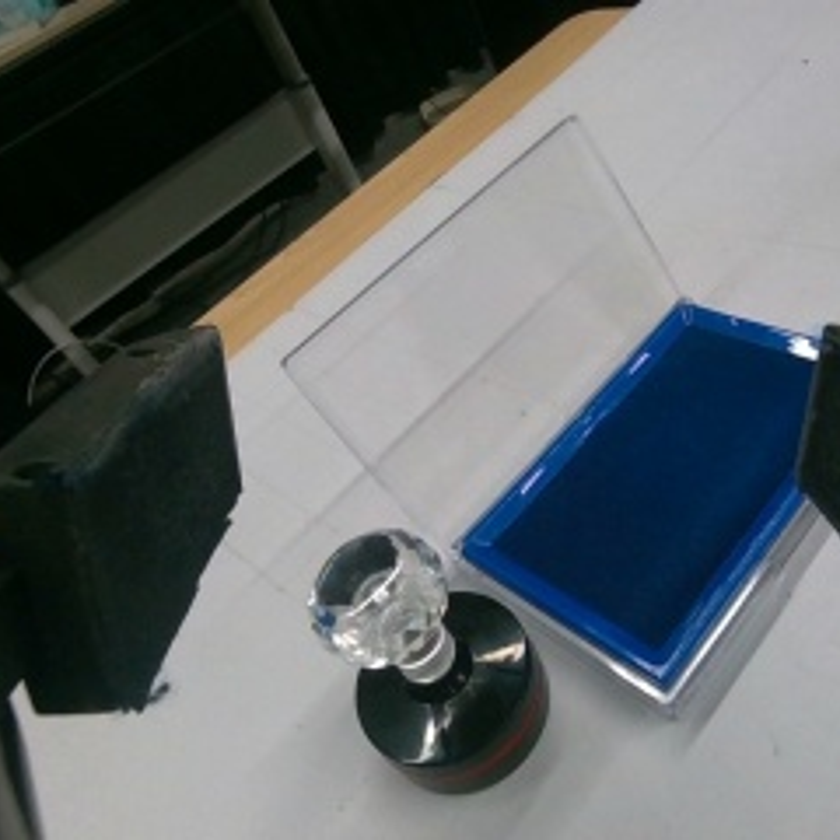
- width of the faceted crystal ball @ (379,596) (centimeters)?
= 3.2
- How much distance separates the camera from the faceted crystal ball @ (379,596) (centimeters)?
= 17.7
